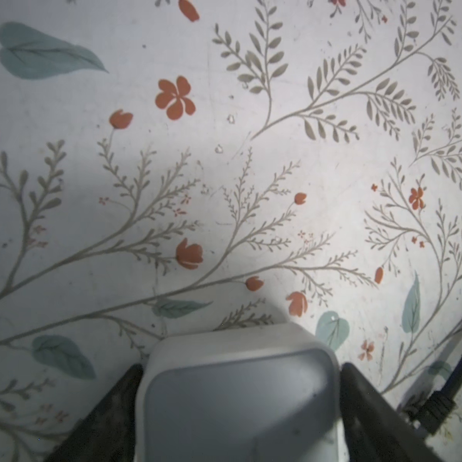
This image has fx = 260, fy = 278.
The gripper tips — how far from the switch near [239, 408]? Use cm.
1.4 cm
